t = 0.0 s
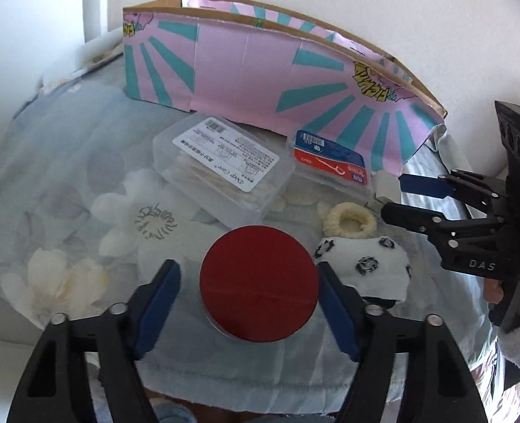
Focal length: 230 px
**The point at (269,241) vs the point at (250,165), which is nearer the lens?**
Pretty sure it's the point at (269,241).

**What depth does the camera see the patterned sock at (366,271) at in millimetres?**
Approximately 114 millimeters.

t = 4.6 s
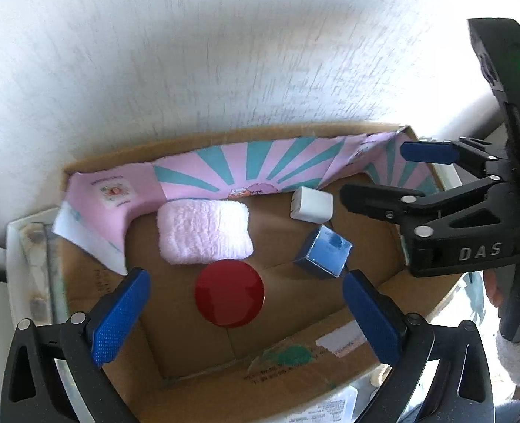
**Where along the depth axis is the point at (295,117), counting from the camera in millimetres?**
139 millimeters, roughly.

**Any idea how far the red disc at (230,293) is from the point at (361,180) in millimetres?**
Straight line: 184 millimeters.

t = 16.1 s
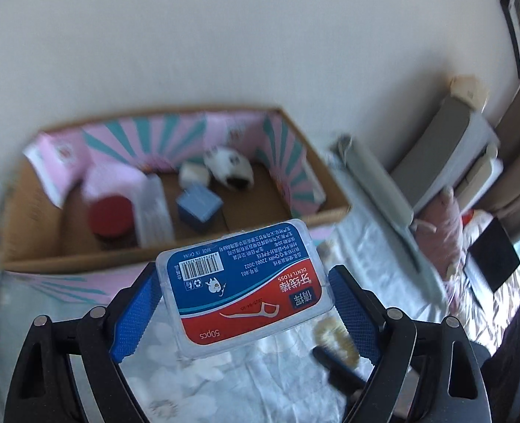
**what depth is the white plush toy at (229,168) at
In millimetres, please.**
Around 267 millimeters.

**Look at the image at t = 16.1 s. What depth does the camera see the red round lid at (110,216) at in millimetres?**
It's about 189 millimeters away.

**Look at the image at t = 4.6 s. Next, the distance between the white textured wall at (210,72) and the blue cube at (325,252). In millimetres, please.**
~151 millimeters

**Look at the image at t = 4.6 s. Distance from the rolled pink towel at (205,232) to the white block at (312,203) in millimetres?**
Roughly 92 millimeters in a straight line.

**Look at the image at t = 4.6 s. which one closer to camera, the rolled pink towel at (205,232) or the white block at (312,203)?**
The rolled pink towel is in front.

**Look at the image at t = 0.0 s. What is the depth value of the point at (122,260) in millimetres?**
Somewhere near 110 millimeters.

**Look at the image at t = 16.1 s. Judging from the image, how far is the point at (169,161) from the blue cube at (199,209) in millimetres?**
I get 79 millimeters.

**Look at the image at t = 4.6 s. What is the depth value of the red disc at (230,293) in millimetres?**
Its depth is about 142 millimeters.

